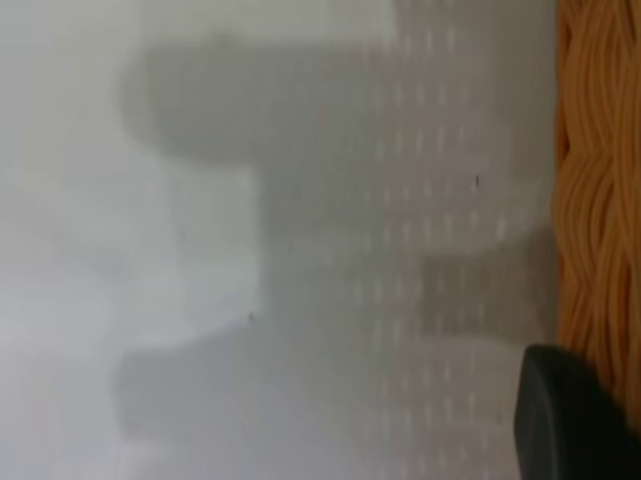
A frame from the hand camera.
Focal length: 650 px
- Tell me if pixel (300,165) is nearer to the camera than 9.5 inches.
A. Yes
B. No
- A.
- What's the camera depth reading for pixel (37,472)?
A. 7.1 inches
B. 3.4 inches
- A.
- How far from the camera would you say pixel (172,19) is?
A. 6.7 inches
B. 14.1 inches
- A.
